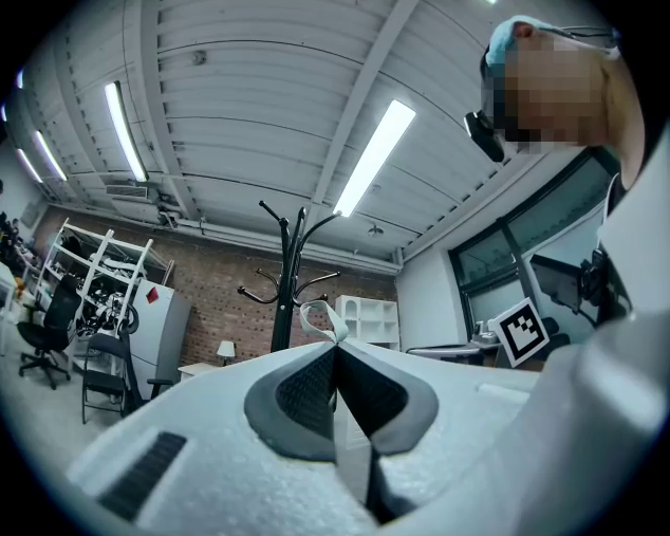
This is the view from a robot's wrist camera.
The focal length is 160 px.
[request] Please report the distance between the lens and the black coat stand at (285,282). (in centimeters) Round it.
[reply] Close to 46 centimeters.
[request] Please report the distance between the lens and the spot at pixel (356,178). (in centimeters) Round it.
[reply] Close to 129 centimeters.
[request] Please report the distance between the lens and the spot at pixel (241,303). (in centimeters) Round it.
[reply] Close to 207 centimeters.
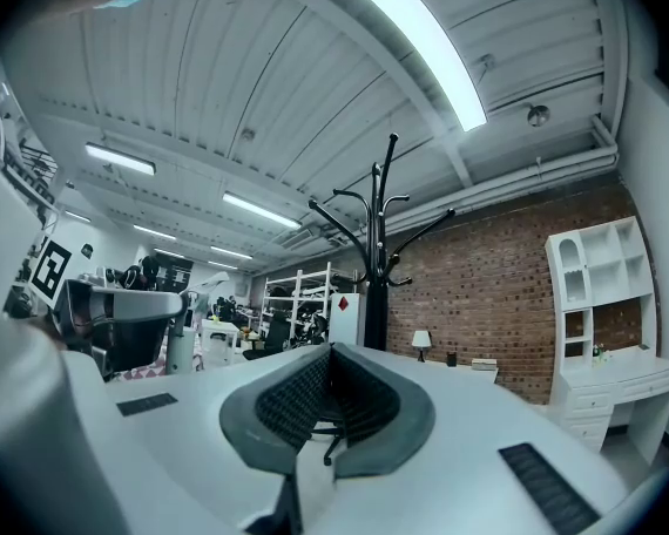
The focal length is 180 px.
[request] Please report the distance between the lens and the spot at pixel (230,339). (in centimeters) Round it.
[reply] Close to 371 centimeters.
[request] Please report the distance between the lens and the spot at pixel (311,93). (in centimeters) Round it.
[reply] Close to 107 centimeters.
[request] Please report the distance between the lens and the spot at pixel (218,357). (in centimeters) Round it.
[reply] Close to 314 centimeters.
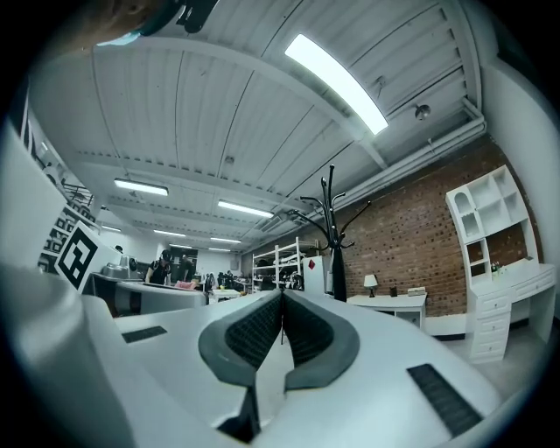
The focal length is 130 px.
[request] Please report the distance between the lens and the spot at pixel (212,267). (in centimeters) Round it.
[reply] Close to 551 centimeters.
[request] Please report the distance between the lens and the spot at pixel (172,131). (in centimeters) Round it.
[reply] Close to 127 centimeters.
[request] Please report the distance between the lens and the spot at pixel (214,251). (in centimeters) Round it.
[reply] Close to 575 centimeters.
